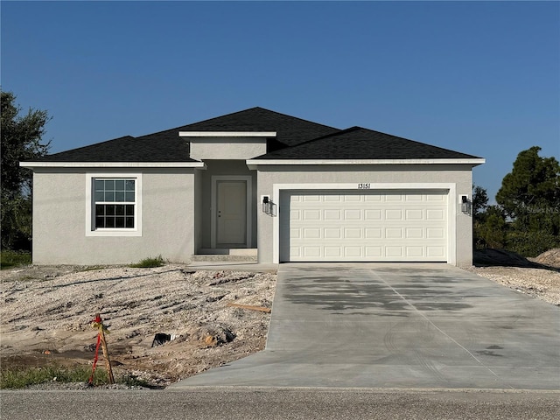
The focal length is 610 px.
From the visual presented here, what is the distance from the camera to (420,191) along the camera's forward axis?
58.2 feet

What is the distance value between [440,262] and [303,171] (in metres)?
4.79

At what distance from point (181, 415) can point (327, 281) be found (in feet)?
29.6

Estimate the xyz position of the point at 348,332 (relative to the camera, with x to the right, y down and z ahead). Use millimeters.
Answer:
(1030, 1844, 9109)

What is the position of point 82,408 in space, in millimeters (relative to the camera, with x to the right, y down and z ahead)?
(-1832, 1840, 5641)

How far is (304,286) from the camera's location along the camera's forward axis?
13.4m

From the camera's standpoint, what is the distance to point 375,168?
17734mm

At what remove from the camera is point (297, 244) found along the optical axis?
698 inches

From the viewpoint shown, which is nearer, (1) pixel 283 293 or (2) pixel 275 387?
(2) pixel 275 387

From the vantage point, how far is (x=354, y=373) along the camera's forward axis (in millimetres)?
6980

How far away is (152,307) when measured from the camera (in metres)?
11.7

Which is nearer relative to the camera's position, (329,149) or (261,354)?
(261,354)

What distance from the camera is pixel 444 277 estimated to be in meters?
14.9

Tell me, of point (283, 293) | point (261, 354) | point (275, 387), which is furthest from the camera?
point (283, 293)

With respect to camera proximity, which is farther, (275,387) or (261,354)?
(261,354)

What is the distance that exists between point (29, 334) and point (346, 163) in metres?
10.3

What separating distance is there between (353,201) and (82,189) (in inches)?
320

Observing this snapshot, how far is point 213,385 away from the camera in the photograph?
6.52 metres

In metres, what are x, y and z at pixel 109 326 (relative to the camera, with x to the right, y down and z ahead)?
(-2.90, 1.99, 10.34)

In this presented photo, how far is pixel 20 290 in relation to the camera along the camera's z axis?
1395cm

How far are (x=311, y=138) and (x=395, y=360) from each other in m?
14.6

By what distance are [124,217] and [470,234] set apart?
1025cm

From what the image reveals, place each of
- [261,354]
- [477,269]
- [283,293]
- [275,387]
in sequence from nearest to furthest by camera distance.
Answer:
[275,387] < [261,354] < [283,293] < [477,269]
